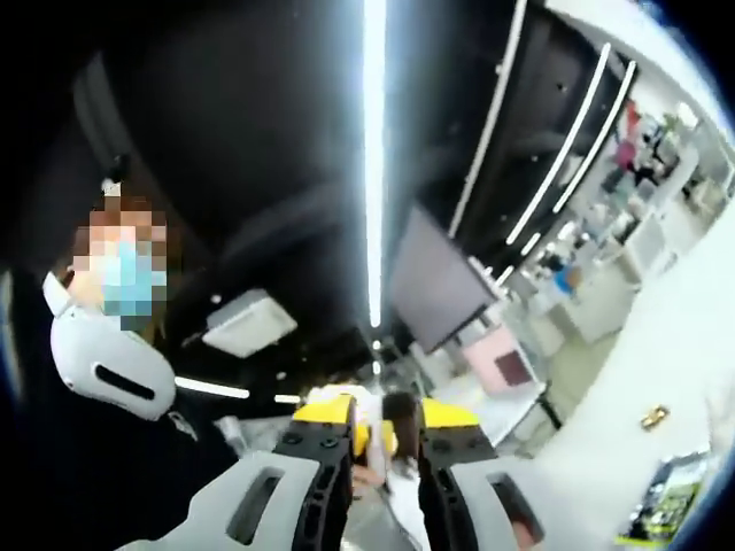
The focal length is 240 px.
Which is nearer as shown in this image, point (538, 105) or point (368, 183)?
point (368, 183)

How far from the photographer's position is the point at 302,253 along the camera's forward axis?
2694 millimetres

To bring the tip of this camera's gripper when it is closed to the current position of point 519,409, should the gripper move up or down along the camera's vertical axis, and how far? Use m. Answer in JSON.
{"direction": "down", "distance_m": 0.290}

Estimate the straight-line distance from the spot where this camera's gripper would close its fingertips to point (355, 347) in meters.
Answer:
5.205

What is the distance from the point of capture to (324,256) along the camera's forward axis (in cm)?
291.6

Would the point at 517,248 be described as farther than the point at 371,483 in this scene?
Yes

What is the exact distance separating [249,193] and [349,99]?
119.9 cm

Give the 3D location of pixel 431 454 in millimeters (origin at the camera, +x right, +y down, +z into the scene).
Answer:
(17, 58, 69)

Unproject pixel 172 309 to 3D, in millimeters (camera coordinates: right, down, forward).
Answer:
(-2474, 256, 2077)

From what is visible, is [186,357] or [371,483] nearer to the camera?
[371,483]

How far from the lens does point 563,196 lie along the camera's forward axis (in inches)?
170.64

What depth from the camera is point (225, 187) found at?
165.4 cm

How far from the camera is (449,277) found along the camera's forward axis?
0.659 m

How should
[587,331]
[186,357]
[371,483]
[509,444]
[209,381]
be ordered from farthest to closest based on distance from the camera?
[209,381] → [186,357] → [587,331] → [509,444] → [371,483]

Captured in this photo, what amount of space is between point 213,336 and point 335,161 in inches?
90.57

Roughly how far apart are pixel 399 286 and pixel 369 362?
15.484 feet

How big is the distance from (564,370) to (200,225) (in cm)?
426.7

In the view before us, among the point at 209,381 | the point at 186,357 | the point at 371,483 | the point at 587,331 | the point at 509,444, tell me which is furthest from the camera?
the point at 209,381

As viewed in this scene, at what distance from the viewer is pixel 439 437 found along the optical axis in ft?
0.253

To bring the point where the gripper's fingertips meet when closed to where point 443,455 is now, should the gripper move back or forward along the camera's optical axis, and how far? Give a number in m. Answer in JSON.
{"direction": "back", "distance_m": 0.060}

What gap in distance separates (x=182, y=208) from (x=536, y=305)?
4.395 meters

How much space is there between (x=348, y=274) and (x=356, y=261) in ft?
0.853

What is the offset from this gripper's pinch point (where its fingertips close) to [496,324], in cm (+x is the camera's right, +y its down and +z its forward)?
(33.7, 5.7, 55.6)

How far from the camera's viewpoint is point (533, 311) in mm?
3143

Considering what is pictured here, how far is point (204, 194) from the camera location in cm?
157.6

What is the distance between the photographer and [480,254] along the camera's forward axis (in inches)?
196.18

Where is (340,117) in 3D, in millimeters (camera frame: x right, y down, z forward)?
(-364, -1471, 1715)
